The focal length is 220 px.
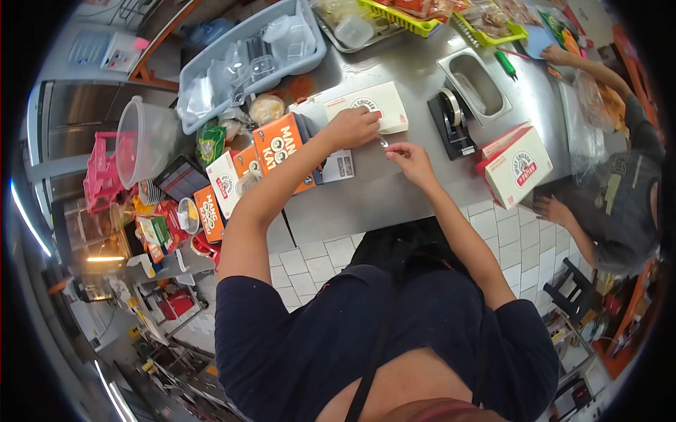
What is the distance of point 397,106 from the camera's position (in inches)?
17.34

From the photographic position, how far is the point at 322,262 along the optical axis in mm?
1488

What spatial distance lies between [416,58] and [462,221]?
19.47 inches

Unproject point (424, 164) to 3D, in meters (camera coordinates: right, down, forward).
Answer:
(0.153, -0.080, 0.385)

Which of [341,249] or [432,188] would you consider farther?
[341,249]

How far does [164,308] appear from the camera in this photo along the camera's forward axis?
6.077 ft

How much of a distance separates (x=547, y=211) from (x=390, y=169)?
537 mm

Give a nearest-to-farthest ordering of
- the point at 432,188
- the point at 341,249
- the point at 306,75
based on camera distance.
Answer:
the point at 432,188 → the point at 306,75 → the point at 341,249

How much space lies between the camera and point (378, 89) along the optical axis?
0.446 metres

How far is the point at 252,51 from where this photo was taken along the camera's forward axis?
0.498 m

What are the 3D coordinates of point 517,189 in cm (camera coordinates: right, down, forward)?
(37.0, -3.6, 34.9)

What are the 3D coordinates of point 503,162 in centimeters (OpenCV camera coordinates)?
(32.8, -9.2, 35.0)

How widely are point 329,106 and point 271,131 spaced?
0.146m

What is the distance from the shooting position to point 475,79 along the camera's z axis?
40.9cm

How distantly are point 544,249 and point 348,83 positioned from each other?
1888mm

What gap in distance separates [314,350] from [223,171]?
1.801 ft

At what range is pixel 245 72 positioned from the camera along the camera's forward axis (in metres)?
0.473

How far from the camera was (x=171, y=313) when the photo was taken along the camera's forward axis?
5.695 ft

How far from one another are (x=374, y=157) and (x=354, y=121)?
20.9cm

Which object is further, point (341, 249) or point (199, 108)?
point (341, 249)

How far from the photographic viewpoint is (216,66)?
525mm

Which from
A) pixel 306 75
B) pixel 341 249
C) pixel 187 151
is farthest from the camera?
pixel 341 249

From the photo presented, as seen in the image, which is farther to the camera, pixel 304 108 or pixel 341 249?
pixel 341 249
